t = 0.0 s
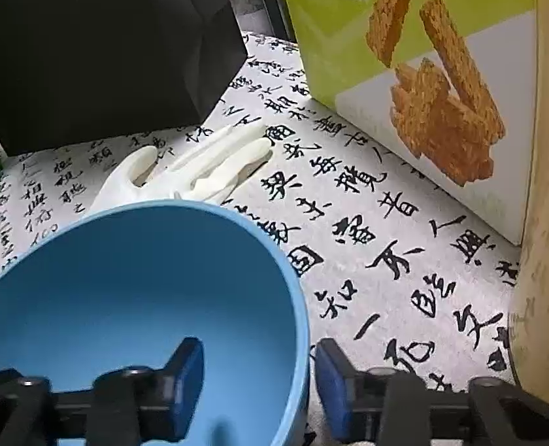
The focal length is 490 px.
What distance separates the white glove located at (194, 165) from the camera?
31.7 cm

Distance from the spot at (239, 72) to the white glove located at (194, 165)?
17.1 cm

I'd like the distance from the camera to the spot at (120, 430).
7.1 cm

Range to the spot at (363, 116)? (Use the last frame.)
29.9 cm

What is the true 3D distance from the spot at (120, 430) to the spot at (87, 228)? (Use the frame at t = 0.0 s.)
14.0 cm

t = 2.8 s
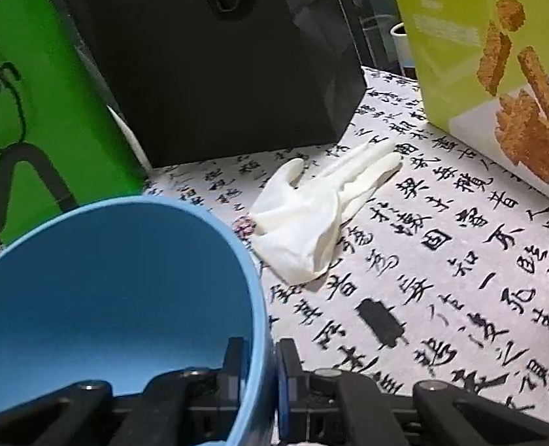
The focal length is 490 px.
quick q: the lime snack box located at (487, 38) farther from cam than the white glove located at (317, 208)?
No

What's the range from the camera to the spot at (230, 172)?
51.1 cm

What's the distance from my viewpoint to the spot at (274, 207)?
39.0 cm

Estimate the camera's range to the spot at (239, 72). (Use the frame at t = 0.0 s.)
44.9 cm

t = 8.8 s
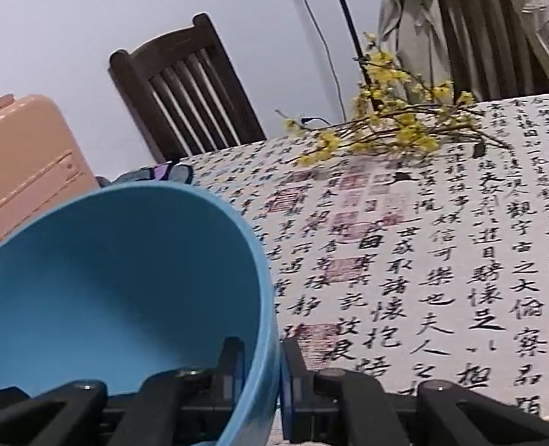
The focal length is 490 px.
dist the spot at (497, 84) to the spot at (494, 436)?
132.9 cm

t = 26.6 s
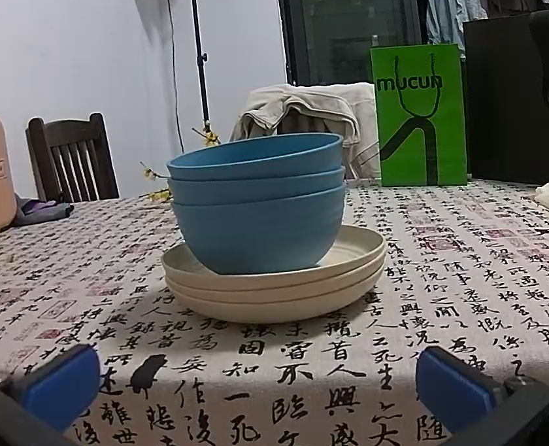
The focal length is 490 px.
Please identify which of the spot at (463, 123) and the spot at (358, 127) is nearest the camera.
The spot at (463, 123)

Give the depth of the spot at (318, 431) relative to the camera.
29.3 cm

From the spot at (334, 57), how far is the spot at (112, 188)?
136.6 cm

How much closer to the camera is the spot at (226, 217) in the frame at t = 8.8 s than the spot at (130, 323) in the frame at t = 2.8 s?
4.4 cm

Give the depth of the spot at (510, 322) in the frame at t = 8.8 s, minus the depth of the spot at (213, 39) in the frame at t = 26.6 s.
-189.7 cm

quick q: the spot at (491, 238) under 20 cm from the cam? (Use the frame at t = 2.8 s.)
No

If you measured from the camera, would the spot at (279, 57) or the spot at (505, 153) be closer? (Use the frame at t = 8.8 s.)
The spot at (505, 153)

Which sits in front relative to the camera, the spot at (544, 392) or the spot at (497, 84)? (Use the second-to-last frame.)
The spot at (544, 392)

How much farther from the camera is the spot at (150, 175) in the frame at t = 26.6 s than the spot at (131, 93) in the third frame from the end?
159.3 cm

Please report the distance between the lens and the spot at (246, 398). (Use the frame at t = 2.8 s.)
9.7 cm

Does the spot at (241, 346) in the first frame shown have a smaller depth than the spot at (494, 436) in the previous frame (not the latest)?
No

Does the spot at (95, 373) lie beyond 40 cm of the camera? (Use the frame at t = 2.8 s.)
No

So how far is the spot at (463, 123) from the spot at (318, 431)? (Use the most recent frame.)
74.0 cm

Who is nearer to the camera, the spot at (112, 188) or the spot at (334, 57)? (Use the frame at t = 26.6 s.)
The spot at (112, 188)

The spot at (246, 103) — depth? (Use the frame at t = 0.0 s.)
39.1 cm

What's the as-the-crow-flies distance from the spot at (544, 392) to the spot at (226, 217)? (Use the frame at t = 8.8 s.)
23.4 cm

